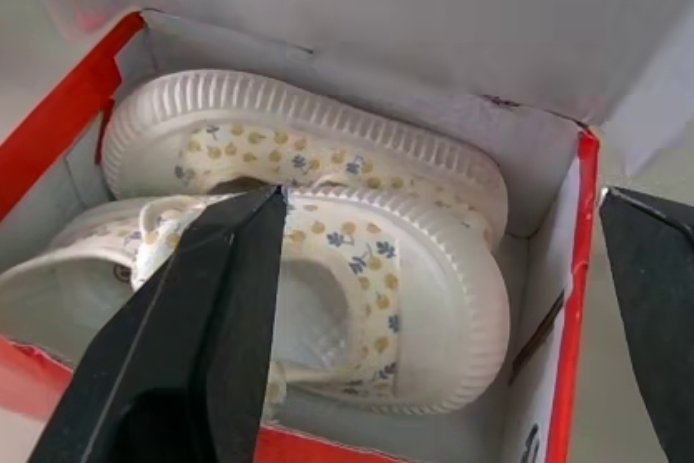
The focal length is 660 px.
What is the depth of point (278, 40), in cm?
21.5
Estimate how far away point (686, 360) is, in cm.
7.6
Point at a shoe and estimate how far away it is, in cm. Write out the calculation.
Pixel: (195, 132)
Endpoints: (108, 125), (501, 178)
Apparent size = √((501 − 108)² + (178 − 125)²) = 397 px
Actual size ≈ 12.6 cm
Distance from the camera = focal length × actual size / apparent size = 660 × 12.6 / 397 = 20.9 cm
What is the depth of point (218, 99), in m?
0.196
